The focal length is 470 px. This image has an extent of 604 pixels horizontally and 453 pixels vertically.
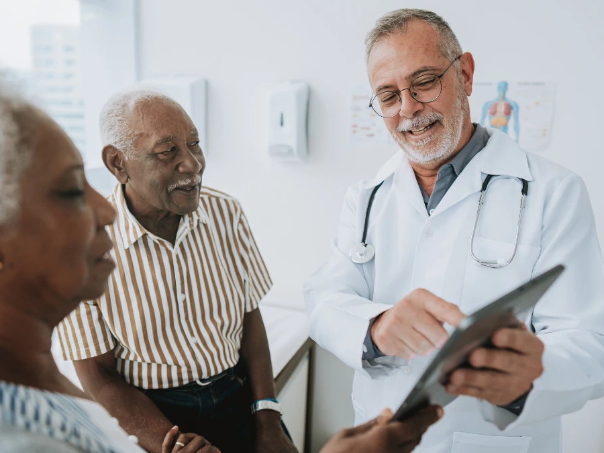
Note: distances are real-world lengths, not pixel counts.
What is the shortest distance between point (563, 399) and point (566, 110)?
4.20 feet

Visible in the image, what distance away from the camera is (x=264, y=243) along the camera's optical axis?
234 cm

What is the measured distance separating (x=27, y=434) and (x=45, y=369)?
14cm

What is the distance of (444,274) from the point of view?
122 cm

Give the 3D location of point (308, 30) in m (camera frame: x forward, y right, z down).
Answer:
(2.08, 0.03, -0.86)

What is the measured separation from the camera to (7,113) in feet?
1.73

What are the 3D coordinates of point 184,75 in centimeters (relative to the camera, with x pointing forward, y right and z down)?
(231, -58, -75)

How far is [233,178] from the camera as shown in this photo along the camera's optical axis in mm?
2330

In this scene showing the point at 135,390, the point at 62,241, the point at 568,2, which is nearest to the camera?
the point at 62,241

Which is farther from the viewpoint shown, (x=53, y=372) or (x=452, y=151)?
(x=452, y=151)

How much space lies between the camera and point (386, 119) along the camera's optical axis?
1.33m

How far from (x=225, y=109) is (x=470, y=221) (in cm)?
142

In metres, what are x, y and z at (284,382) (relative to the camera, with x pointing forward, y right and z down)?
(1.79, -0.07, 0.59)

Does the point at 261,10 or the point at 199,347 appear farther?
the point at 261,10

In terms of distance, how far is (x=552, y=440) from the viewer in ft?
3.97

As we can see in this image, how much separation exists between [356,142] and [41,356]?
1.69 metres

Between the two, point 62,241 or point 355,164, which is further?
point 355,164

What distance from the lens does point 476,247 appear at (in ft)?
3.96

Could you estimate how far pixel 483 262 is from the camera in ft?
3.86

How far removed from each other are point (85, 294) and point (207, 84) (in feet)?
6.03

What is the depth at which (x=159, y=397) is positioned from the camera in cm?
126

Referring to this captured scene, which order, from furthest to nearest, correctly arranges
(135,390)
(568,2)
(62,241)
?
(568,2)
(135,390)
(62,241)

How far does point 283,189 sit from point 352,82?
0.57 metres
